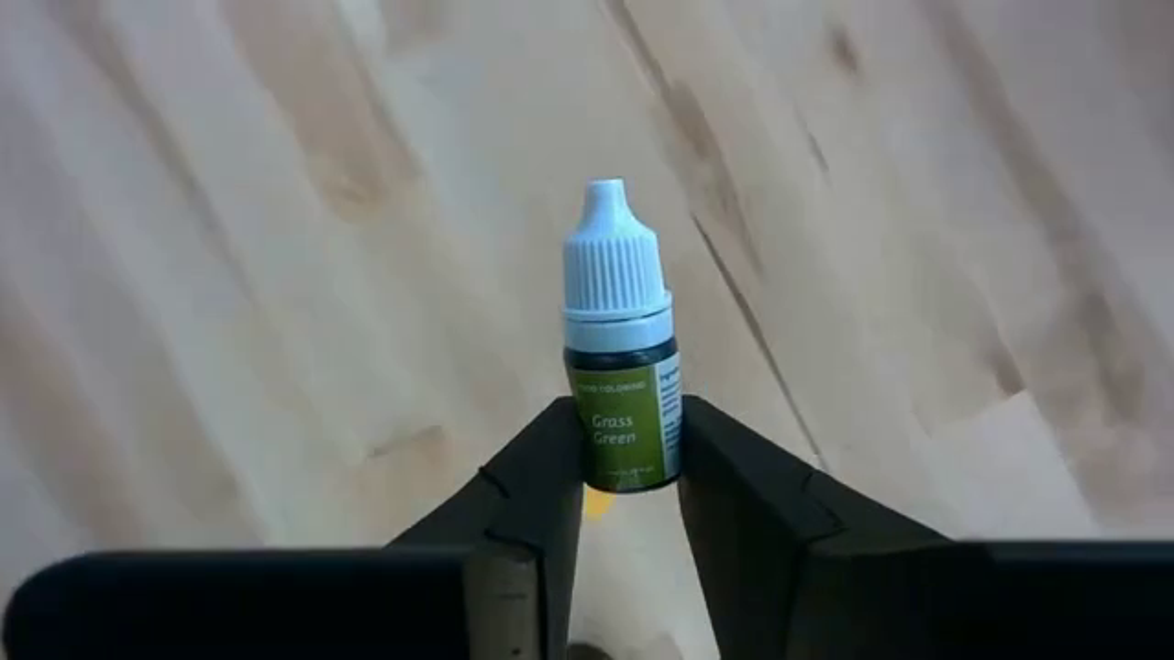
**Question:** So how long's the small dropper bottle at column 620, row 356?
(A) 0.093 m
(B) 0.049 m
**Answer:** B

**Question:** Quick check: width of the small dropper bottle at column 620, row 356, in metres?
**Answer:** 0.016 m.

**Question:** The small dropper bottle at column 620, row 356 is how far from the camera?
(A) 0.021 m
(B) 0.090 m
(C) 0.044 m
**Answer:** B

